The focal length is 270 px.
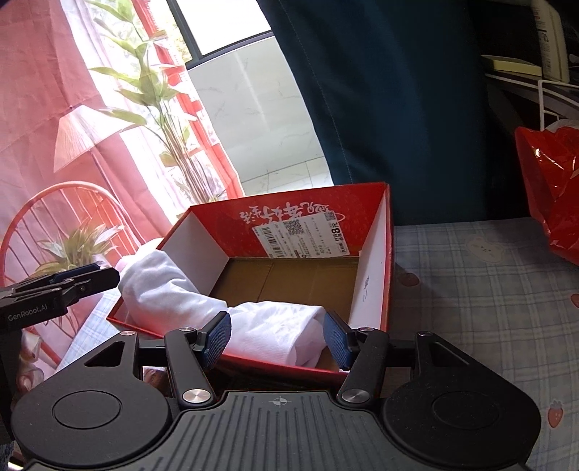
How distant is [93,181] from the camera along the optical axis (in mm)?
553

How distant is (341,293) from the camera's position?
34.8 centimetres

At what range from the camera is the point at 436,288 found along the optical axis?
30.9 centimetres

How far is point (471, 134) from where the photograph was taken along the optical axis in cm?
27.1

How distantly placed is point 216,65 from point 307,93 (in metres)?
1.690

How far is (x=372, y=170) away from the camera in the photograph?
15.76 inches

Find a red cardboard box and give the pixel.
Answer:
[376, 254]

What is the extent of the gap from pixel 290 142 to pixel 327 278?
1779mm

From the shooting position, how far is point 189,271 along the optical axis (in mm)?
402

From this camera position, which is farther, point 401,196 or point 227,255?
point 227,255

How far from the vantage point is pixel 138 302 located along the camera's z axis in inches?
11.23

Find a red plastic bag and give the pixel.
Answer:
(554, 188)

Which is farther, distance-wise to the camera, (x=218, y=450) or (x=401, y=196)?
(x=401, y=196)

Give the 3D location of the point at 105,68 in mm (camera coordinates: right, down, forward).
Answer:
(-485, -523, 513)

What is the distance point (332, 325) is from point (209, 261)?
1.159 feet

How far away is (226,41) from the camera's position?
150.7cm

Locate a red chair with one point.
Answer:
(43,210)

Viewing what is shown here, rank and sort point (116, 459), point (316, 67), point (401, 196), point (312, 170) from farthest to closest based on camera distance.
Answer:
1. point (312, 170)
2. point (401, 196)
3. point (316, 67)
4. point (116, 459)

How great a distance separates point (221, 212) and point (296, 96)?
5.462 ft

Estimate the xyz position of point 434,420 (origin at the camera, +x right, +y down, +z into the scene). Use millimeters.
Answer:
(34, 36, 43)

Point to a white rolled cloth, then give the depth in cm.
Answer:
(174, 290), 30.5 cm
